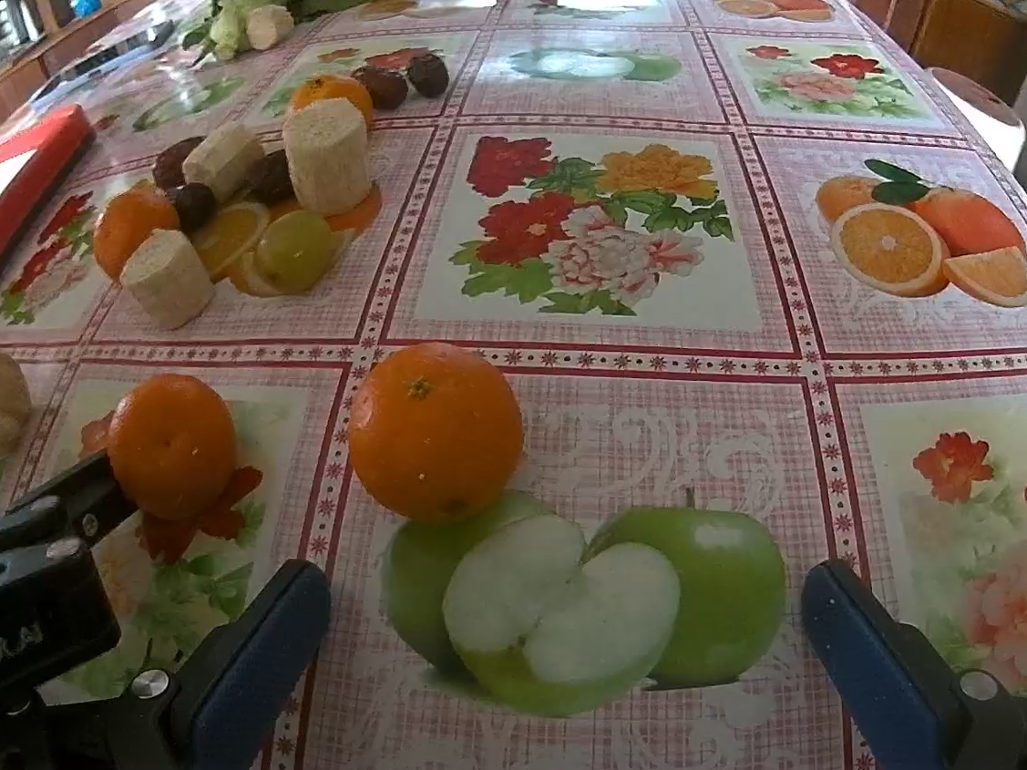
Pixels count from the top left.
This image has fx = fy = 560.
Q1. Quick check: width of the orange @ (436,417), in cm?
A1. 3.4 centimetres

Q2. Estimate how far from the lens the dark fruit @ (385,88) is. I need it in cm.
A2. 20.7 centimetres

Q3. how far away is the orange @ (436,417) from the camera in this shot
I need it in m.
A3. 0.102 metres

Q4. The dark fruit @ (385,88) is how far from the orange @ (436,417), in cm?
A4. 18.2 centimetres

